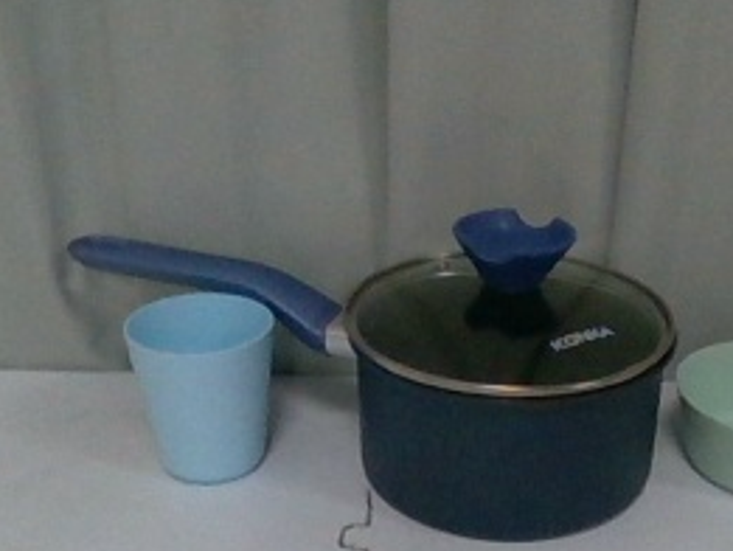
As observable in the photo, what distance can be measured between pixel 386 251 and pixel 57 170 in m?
0.188

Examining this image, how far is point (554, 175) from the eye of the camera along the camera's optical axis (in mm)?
626

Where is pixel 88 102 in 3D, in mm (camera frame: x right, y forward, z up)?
(-147, 631, 90)

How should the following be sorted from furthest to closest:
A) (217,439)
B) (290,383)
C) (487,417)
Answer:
(290,383) > (217,439) > (487,417)

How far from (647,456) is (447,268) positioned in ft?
0.485

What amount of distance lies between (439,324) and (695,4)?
0.205 m

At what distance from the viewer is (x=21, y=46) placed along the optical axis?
0.615m

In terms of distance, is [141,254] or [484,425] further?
[141,254]

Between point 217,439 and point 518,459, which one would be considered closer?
point 518,459

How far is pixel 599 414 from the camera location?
20.56 inches

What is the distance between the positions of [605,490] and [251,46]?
0.291 metres

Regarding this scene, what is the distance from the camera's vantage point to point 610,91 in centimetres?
60.4

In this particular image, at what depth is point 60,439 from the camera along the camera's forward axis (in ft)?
2.170

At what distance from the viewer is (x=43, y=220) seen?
660 millimetres

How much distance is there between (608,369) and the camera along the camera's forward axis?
0.522 metres

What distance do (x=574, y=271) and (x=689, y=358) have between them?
3.87 inches

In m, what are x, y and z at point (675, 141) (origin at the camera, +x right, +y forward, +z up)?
(0.167, 0.611, 0.071)

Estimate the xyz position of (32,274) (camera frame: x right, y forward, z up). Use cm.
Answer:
(-19.5, 67.8, -0.1)

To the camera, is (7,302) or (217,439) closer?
(217,439)

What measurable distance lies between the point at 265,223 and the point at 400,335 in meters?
0.132

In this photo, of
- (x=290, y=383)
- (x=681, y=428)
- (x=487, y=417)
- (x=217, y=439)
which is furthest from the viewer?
(x=290, y=383)

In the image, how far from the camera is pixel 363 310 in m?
0.582

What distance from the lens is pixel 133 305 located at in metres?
0.694
